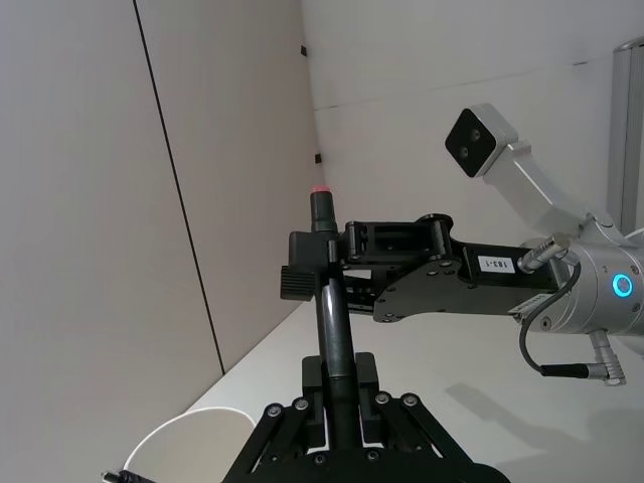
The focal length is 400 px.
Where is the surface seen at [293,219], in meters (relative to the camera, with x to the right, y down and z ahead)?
(-0.056, -0.029, 0.729)

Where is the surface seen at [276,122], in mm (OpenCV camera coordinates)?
(-81, -193, 676)

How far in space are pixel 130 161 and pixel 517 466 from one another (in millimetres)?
482

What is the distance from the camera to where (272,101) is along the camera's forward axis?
0.66 metres

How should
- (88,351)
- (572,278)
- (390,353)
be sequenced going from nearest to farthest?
1. (572,278)
2. (88,351)
3. (390,353)

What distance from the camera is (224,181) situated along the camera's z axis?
0.56m

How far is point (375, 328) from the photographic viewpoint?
63.4cm

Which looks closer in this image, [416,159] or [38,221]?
[38,221]

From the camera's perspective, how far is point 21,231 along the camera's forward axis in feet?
1.07

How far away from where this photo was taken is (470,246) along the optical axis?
21.0cm

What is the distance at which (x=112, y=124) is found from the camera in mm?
401

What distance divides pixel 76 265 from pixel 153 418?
0.654 feet

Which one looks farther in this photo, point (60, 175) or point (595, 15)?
point (595, 15)

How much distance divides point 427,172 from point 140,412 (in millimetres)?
596

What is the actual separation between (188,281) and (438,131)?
0.50 m

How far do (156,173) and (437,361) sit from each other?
423 mm

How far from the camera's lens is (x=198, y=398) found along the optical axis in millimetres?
512

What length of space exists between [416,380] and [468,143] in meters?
0.31

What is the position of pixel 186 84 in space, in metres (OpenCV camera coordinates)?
(-0.171, -0.188, 0.491)

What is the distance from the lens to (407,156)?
753 mm

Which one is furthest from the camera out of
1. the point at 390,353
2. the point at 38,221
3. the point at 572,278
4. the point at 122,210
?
the point at 390,353

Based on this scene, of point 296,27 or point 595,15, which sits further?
point 296,27

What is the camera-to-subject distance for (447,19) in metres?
0.66
